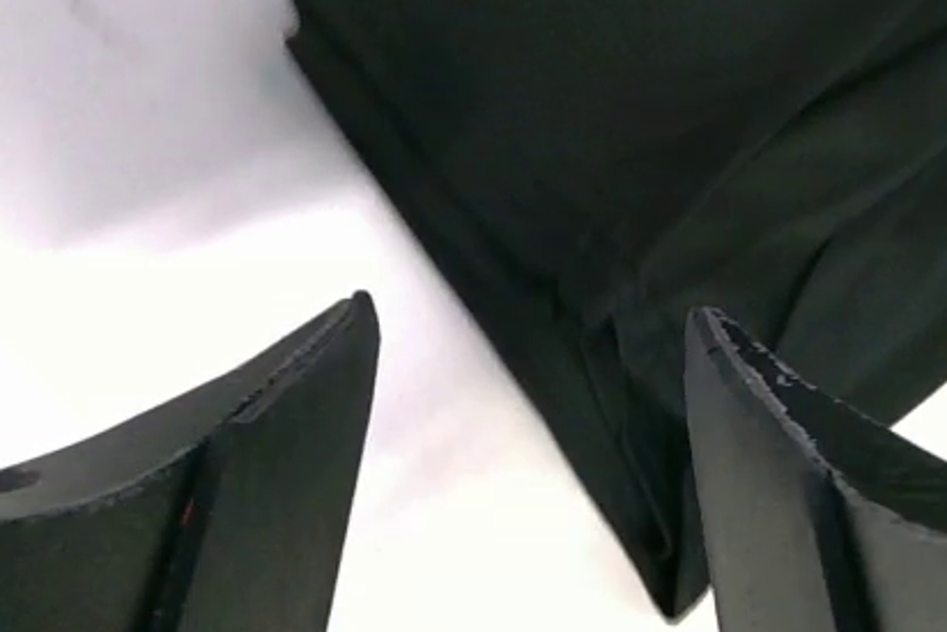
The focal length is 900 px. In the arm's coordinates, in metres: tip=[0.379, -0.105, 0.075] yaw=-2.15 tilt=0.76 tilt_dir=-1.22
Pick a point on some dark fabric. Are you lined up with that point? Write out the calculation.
Dark fabric: at (830, 14)
Going straight down, the gripper lands at: (401, 222)
Gap right in the picture ≈ 0.122 m
Gap up in the picture ≈ 0.043 m
Picture right, in the arm's axes = (cos(yaw), sin(yaw)) = (cos(-2.15), sin(-2.15)) = (-0.547, -0.837)
Picture up, in the arm's axes = (-sin(yaw), cos(yaw)) = (0.837, -0.547)
Move = gap right * picture right + gap up * picture up = 0.122 * (-0.547, -0.837) + 0.043 * (0.837, -0.547) = (-0.031, -0.126) m
Target = tip + move = (0.379, -0.105) + (-0.031, -0.126) = (0.348, -0.231) m
Length of the move = sqrt((-0.031)^2 + (-0.126)^2) = 0.130 m
Lined up (within 0.02 m)? 0.130 >= 0.02, so no
